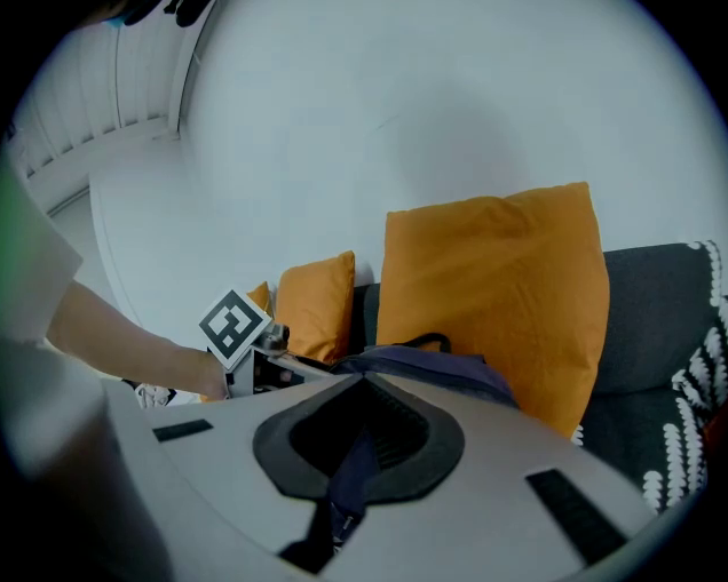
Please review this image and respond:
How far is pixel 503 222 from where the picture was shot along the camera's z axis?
0.607ft

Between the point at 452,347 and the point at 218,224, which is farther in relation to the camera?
the point at 218,224

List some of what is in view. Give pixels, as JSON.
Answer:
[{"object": "strap", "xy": [351, 465]}]

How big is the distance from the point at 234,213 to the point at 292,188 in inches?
25.22

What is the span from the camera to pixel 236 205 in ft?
2.616

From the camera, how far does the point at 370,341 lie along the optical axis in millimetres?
528

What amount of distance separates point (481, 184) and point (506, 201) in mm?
117

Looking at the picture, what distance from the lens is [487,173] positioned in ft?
0.819

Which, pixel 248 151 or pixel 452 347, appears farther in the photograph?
pixel 248 151

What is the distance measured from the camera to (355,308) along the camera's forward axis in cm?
52.5

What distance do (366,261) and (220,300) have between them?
413mm

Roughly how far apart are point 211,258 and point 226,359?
172.0 centimetres

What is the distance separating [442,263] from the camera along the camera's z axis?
240mm

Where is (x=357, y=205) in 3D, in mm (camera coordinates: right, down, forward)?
(-17, -233, 439)

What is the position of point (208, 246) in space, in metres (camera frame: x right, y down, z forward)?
(-1.422, -0.403, 1.242)

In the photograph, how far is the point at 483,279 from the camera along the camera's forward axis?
0.634 ft

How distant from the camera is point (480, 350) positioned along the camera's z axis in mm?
182

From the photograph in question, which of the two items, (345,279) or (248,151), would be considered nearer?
(345,279)
